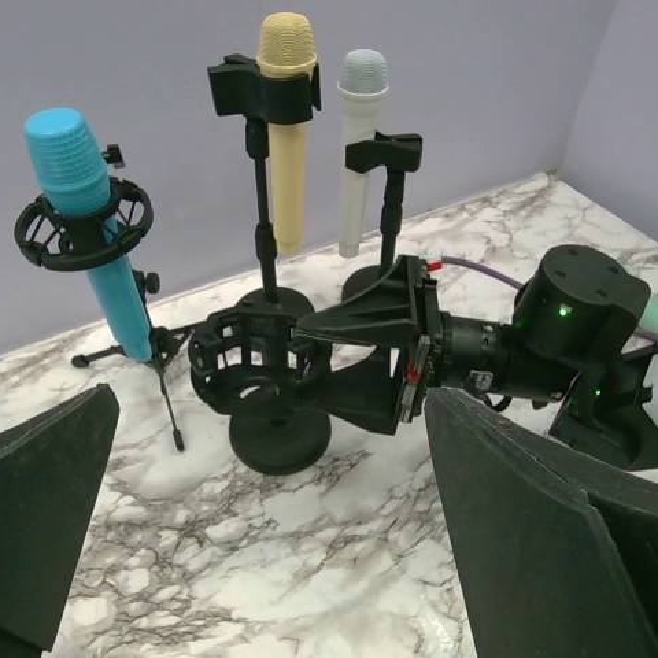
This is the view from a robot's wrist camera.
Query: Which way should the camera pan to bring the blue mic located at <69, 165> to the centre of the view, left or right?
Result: left
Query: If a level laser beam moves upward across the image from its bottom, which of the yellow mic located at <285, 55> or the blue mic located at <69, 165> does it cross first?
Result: the blue mic
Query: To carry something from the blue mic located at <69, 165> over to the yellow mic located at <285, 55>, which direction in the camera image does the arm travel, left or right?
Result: right
